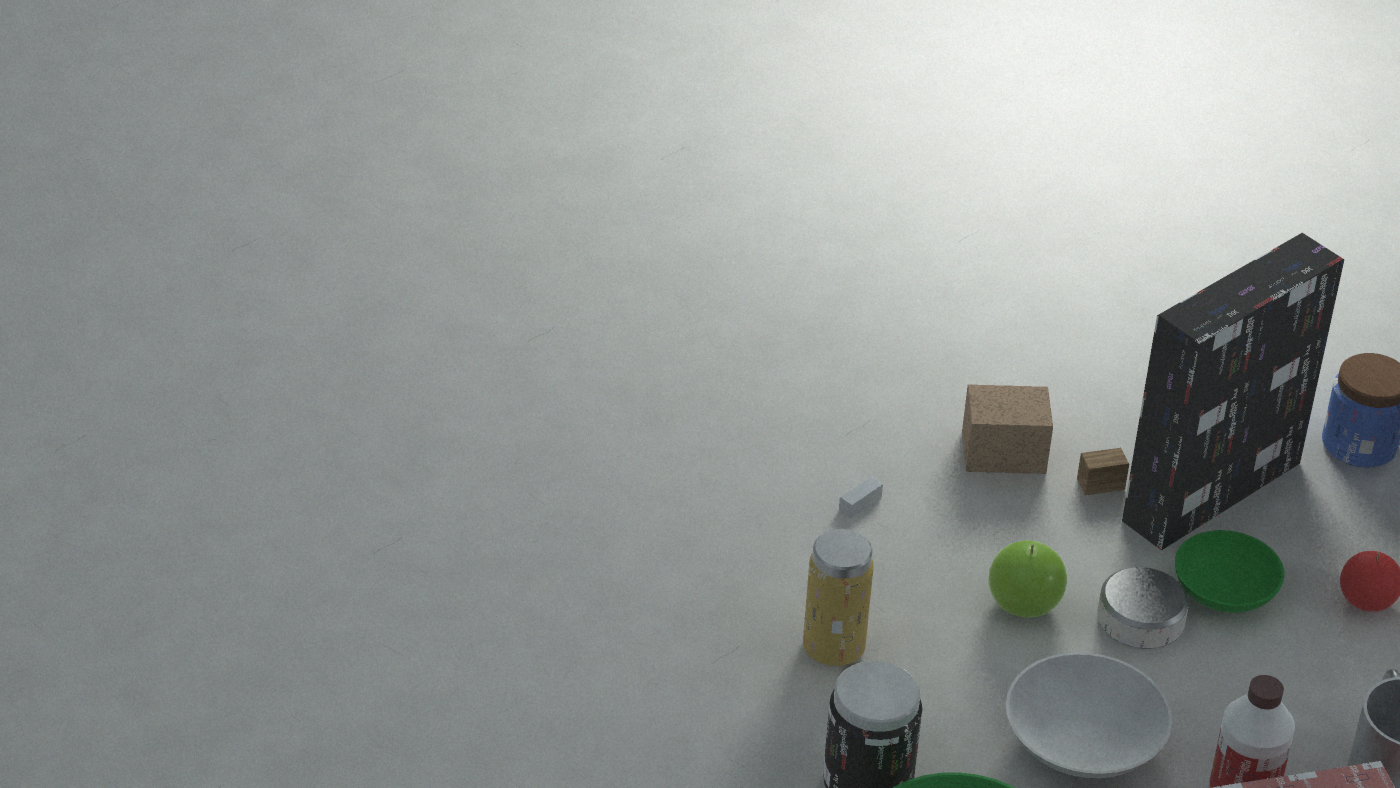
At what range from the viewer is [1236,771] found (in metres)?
2.79

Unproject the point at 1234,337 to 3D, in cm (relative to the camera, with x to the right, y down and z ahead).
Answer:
(50.9, -5.4, 296.4)

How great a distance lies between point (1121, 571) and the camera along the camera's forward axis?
3024 mm

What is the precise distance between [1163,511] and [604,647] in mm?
572

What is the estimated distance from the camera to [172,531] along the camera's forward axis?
3.07 m

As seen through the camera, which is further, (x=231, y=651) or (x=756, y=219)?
(x=756, y=219)

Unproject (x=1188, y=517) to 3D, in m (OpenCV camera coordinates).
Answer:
(0.487, 0.123, 3.100)

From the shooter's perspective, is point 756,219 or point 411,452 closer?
point 411,452

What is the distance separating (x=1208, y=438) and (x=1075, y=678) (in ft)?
0.94

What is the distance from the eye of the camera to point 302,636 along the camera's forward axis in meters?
2.96

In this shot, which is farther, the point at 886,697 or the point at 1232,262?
the point at 1232,262

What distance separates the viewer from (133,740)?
2856 mm

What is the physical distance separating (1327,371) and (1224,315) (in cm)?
40.5

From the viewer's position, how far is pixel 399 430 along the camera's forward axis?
3194mm

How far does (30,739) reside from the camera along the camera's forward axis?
2.85 m

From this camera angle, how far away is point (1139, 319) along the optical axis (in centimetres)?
337.6

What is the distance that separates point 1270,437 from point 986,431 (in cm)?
28.5

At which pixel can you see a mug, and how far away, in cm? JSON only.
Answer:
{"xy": [1380, 727], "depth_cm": 288.5}
